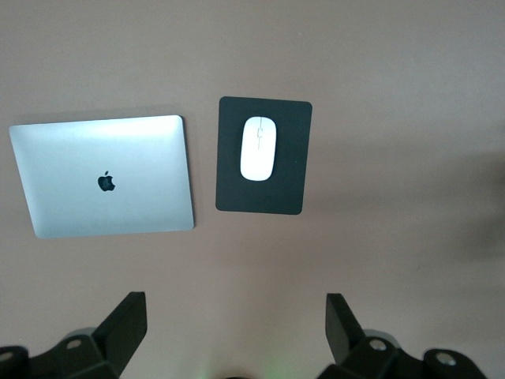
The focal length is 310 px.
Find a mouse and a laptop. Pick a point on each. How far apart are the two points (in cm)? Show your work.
Mouse: at (260, 129), depth ≈ 52.8 cm
Laptop: at (100, 177), depth ≈ 55.7 cm
Difference in the image plane ≈ 30.3 cm
Depth difference = 55.7 − 52.8 = 2.9 cm
Total distance = √(difference in the image plane² + depth difference²) = √(30.3² + 2.9²) = 30.4 cm
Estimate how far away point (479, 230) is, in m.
0.609
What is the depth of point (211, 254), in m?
0.607
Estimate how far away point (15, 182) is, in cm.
56.1
